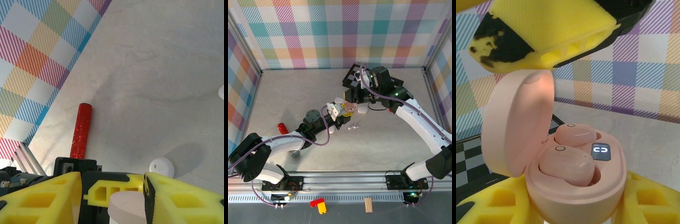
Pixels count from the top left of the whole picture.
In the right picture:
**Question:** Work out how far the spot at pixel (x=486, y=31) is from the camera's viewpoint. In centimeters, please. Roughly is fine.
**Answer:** 8cm

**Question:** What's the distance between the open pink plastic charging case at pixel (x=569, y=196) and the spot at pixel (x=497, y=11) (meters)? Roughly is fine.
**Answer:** 0.08m

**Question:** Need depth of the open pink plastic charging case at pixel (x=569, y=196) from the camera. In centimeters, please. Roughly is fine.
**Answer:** 6cm

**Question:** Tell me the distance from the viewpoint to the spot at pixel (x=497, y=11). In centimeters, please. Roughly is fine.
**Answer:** 8cm

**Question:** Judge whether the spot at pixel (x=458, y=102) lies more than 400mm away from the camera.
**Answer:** Yes

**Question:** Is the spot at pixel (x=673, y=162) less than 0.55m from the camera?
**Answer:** Yes

